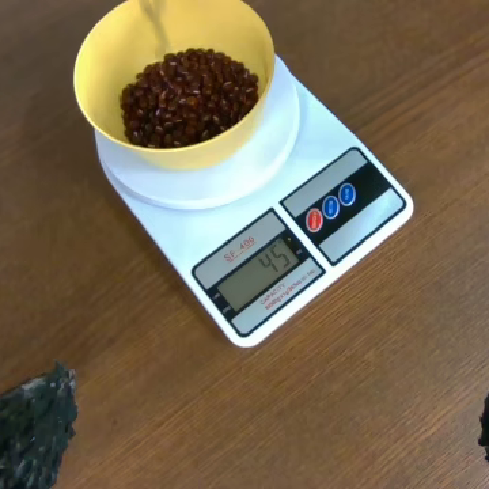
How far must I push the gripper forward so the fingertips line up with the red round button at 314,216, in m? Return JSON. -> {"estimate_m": 0.201}
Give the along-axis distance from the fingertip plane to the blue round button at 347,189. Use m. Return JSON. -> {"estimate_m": 0.214}
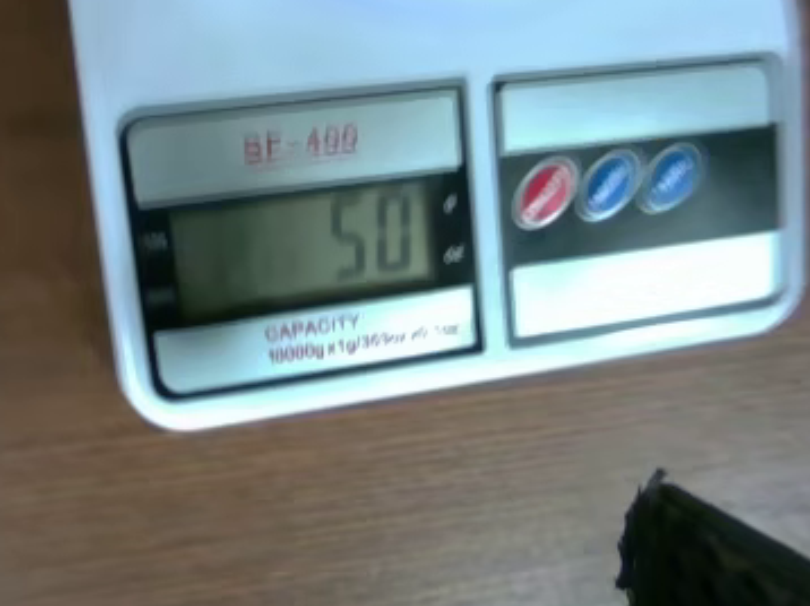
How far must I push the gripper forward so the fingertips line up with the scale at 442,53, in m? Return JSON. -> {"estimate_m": 0.077}
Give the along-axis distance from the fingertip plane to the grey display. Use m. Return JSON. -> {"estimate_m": 0.061}
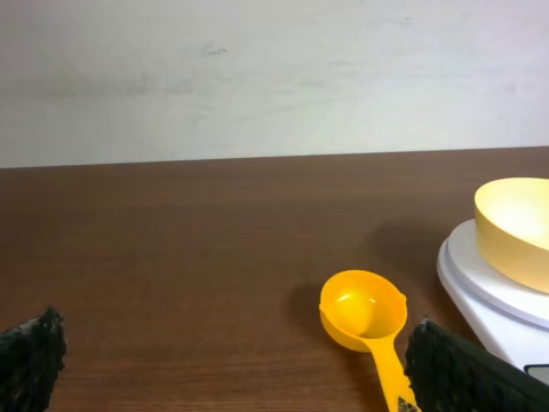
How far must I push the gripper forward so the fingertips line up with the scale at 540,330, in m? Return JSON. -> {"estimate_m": 0.129}
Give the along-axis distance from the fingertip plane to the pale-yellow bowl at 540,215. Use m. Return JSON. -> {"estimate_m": 0.227}
